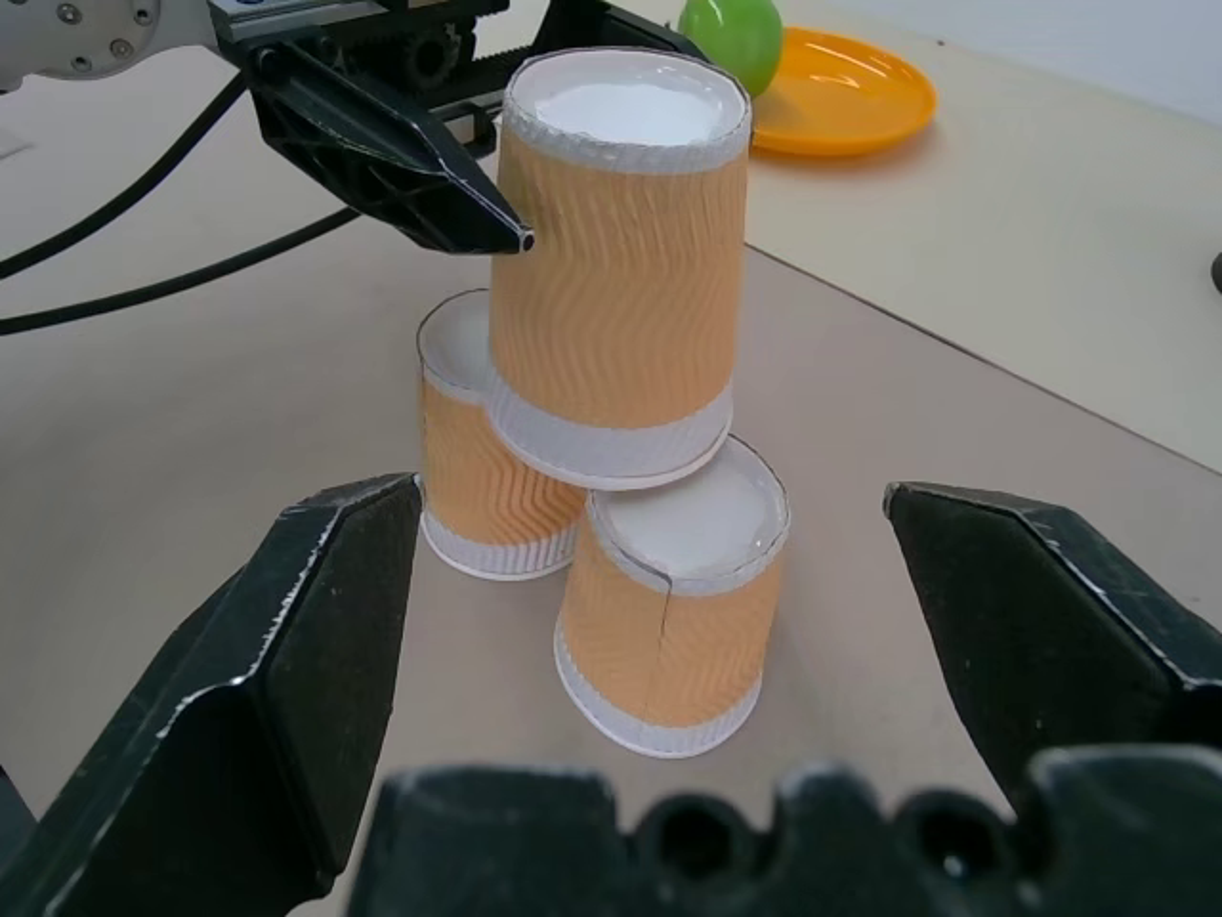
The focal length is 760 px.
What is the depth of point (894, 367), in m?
0.368
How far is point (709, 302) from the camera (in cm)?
17.8
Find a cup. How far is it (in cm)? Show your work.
Pixel: (499, 520)
Endpoints: (417, 335), (533, 576)
Apparent size = sqrt((533 - 417)**2 + (576 - 335)**2) = 267 px
Real size ~ 9.6 cm
Distance = focal length * real size / apparent size = 760 * 9.6 / 267 = 27.3 cm
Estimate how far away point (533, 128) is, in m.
0.152
